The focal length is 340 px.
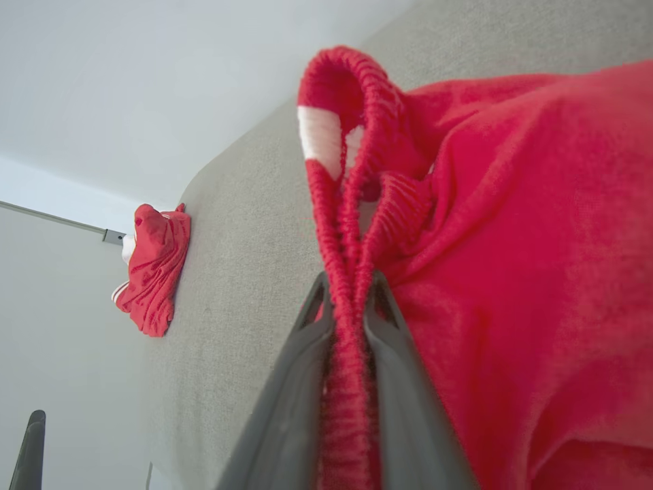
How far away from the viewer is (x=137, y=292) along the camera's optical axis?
506 millimetres

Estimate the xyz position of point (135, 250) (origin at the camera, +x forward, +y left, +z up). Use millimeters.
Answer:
(501, 271, -9)

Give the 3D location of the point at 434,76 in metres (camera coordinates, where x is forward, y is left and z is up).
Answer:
(0.230, -0.075, 0.116)

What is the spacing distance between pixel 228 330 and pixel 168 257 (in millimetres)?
211

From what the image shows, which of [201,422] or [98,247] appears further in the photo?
[98,247]

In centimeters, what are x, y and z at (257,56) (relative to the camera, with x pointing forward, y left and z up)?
(58.8, 11.3, 31.3)

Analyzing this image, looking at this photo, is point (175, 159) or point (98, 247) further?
point (98, 247)

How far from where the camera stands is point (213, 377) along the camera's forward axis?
347 mm

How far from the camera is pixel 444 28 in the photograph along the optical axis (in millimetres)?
243

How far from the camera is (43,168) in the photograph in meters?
1.074

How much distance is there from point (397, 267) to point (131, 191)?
1209 mm

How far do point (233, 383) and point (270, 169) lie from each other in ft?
0.737

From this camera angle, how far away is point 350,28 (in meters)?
0.512

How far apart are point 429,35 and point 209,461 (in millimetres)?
425

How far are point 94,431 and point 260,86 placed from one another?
45.13 inches

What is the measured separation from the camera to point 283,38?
1.801 feet

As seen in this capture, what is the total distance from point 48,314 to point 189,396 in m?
0.952

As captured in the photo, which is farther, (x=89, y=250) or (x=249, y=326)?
(x=89, y=250)

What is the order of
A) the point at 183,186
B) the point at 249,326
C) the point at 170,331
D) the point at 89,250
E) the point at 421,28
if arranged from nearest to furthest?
the point at 421,28 < the point at 249,326 < the point at 170,331 < the point at 183,186 < the point at 89,250

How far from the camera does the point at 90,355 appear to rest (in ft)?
3.590

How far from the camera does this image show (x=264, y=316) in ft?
0.979

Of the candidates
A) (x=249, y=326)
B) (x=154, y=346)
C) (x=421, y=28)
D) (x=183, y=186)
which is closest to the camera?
(x=421, y=28)

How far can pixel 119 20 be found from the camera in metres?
0.575
